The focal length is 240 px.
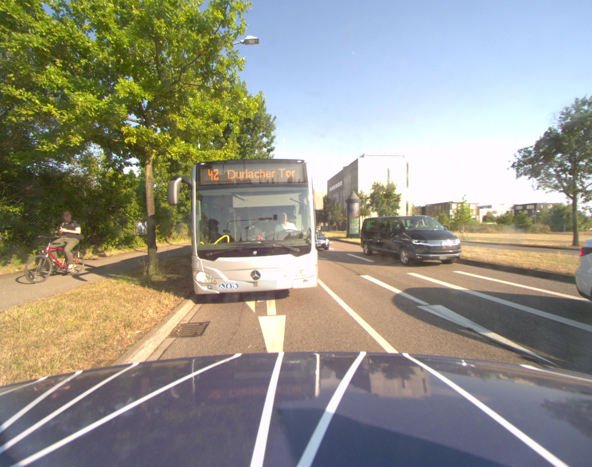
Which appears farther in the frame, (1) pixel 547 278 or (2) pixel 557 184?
(2) pixel 557 184

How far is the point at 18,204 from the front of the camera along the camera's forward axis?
836 centimetres

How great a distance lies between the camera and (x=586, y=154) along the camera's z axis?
17298mm

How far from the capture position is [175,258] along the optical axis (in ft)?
38.8

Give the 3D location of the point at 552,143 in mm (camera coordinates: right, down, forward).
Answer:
(18658, -6585, 18832)

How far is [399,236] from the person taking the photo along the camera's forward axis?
9.46 m

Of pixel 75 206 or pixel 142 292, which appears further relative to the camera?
pixel 75 206

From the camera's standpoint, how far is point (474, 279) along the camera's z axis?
24.5ft

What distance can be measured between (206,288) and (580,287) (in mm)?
6298

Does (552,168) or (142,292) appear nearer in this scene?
(142,292)

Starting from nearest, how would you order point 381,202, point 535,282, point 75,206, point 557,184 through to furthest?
point 535,282 → point 75,206 → point 557,184 → point 381,202

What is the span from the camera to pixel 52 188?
9.10 meters

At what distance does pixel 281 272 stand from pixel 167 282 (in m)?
3.81

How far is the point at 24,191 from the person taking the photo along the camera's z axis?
8.46 metres

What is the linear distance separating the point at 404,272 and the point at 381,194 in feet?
135

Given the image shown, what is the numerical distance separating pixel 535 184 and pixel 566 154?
2.65 meters

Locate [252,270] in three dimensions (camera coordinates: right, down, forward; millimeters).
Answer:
(-818, 680, 4452)

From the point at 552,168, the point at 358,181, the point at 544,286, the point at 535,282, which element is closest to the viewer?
the point at 544,286

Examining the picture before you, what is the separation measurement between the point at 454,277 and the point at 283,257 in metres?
6.13

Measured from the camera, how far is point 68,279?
21.9 ft

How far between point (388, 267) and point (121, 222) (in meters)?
14.1

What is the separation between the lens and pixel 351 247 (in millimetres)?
18255

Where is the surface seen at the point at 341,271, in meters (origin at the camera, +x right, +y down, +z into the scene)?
(1.65, 1.40, 9.05)
